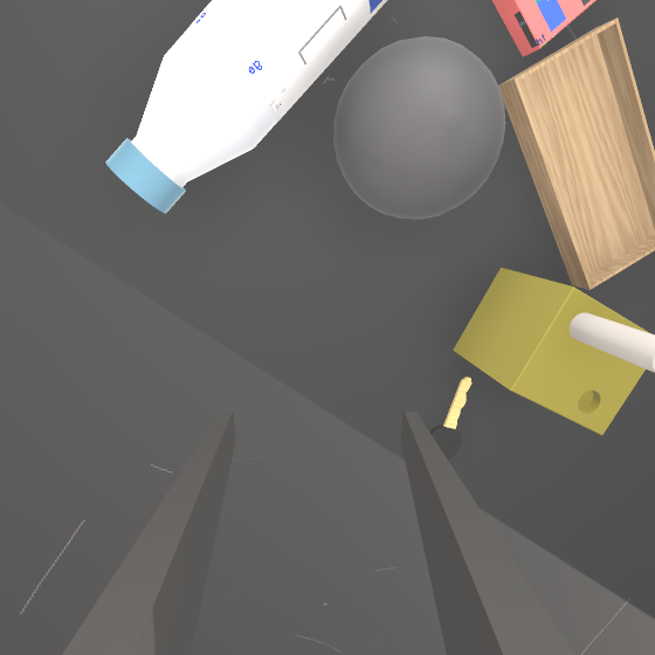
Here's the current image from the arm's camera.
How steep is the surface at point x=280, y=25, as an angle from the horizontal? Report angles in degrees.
7

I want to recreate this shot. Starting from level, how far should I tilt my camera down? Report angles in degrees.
71

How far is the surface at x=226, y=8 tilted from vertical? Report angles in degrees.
51

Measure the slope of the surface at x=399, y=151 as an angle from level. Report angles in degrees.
36

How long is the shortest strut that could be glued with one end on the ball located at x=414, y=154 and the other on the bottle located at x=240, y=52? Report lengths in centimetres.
1.1

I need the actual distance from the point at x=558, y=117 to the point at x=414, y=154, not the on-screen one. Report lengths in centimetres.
12.6

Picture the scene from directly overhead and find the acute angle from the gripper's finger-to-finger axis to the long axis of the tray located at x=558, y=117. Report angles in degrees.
60

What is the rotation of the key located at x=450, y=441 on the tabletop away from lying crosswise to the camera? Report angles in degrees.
72

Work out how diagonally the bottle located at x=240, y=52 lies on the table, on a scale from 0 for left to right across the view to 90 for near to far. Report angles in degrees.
46

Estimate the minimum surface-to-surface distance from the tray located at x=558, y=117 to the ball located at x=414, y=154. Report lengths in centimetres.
3.1

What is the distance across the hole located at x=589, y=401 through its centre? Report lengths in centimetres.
1.2

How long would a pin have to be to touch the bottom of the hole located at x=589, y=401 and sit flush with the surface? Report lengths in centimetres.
0.5

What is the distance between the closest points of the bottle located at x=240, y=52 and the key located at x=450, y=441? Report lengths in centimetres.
17.4

